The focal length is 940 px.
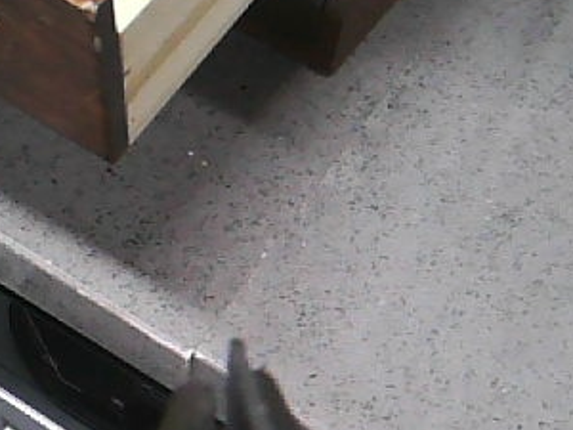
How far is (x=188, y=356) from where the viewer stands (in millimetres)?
389

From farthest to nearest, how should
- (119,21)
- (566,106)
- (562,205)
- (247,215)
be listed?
(566,106)
(562,205)
(247,215)
(119,21)

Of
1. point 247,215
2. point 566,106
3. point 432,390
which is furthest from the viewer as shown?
point 566,106

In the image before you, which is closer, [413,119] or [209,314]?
[209,314]

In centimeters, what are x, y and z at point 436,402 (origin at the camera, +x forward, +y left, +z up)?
(39.2, -6.1, -7.6)

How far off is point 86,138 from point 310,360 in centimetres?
14.2

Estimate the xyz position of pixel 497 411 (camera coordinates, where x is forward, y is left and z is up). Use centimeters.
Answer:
(39.5, -8.5, -8.0)

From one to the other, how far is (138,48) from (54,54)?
26mm

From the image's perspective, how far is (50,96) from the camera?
297 mm

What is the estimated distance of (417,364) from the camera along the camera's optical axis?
40.1 cm

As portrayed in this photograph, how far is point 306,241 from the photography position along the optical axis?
1.403 feet

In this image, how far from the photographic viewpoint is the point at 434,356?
0.40 meters

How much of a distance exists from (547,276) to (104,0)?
264 mm

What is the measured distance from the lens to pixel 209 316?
0.40m

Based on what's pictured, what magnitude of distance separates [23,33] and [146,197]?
160mm

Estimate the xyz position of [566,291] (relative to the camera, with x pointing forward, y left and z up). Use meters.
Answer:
(0.433, -0.124, -0.034)

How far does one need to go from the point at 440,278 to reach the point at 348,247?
0.04 metres

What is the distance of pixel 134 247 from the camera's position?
1.351 ft

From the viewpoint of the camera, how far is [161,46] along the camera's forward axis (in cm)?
30.1

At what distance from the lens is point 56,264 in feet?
1.32

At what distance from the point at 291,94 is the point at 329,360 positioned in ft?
0.48

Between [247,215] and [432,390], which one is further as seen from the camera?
[247,215]

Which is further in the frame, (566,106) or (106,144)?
(566,106)
